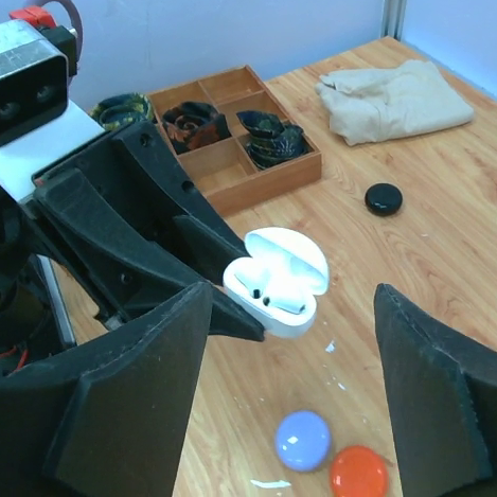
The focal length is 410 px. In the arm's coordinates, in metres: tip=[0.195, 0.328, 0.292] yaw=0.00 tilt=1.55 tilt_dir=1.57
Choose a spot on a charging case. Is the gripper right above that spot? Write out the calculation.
Charging case: at (283, 250)
Going straight down, the gripper lands at: (308, 456)
Gap right in the picture ≈ -0.007 m
Gap up in the picture ≈ 0.041 m
Picture right, in the arm's axes = (cos(yaw), sin(yaw)) = (cos(0.00), sin(0.00)) = (1.000, 0.000)
Picture up, in the arm's axes = (-sin(yaw), cos(yaw)) = (0.000, 1.000)
Move = gap right × picture right + gap up × picture up = -0.007 × (1.000, 0.000) + 0.041 × (0.000, 1.000) = (-0.007, 0.041) m
Goal = tip + move = (0.195, 0.328) + (-0.007, 0.041) = (0.188, 0.369) m
Length of the move = √((-0.007)² + 0.041²) = 0.042 m
Lined up (within 0.02 m)? 0.042 ≥ 0.02, so no
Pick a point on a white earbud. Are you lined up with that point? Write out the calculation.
White earbud: at (283, 295)
Going straight down, the gripper lands at: (308, 456)
Gap right in the picture ≈ -0.006 m
Gap up in the picture ≈ 0.021 m
Picture right, in the arm's axes = (cos(yaw), sin(yaw)) = (cos(0.00), sin(0.00)) = (1.000, 0.000)
Picture up, in the arm's axes = (-sin(yaw), cos(yaw)) = (0.000, 1.000)
Move = gap right × picture right + gap up × picture up = -0.006 × (1.000, 0.000) + 0.021 × (0.000, 1.000) = (-0.006, 0.021) m
Goal = tip + move = (0.195, 0.328) + (-0.006, 0.021) = (0.189, 0.349) m
Length of the move = √((-0.006)² + 0.021²) = 0.022 m
Lined up (within 0.02 m)? 0.022 ≥ 0.02, so no
